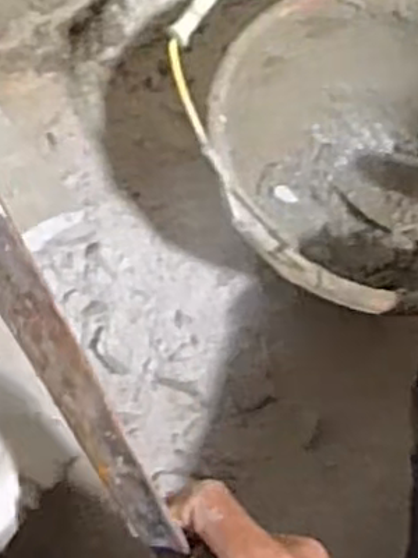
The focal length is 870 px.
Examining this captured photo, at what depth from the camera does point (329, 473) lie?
32.49 inches

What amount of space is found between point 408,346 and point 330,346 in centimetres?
7.4

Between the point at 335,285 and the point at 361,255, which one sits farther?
the point at 361,255

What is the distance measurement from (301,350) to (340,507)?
5.91 inches

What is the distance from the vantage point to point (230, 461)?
2.699 ft

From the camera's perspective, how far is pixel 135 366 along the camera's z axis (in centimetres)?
83.5

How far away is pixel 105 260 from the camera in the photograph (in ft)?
2.777

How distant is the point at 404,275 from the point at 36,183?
0.363m

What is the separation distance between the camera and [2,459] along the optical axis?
50.5 cm

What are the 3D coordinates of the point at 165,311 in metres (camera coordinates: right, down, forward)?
(-0.043, 0.032, 0.846)

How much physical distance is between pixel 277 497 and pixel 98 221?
0.317 m

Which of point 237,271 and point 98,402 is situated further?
point 237,271

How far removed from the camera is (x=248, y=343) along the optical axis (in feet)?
2.780

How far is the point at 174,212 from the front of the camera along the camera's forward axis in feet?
2.863

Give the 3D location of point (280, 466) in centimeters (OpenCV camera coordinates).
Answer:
(6.8, 17.8, 82.8)

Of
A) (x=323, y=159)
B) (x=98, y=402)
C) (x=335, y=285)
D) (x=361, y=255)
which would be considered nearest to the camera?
(x=98, y=402)

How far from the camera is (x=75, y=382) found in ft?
1.281

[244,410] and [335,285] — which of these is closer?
[335,285]

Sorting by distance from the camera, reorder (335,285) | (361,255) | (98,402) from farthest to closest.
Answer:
(361,255)
(335,285)
(98,402)

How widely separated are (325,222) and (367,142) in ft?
0.336

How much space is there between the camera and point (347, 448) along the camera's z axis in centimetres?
82.9

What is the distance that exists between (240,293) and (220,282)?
0.022m

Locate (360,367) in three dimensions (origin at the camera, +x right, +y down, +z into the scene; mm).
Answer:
(145, 85, 839)
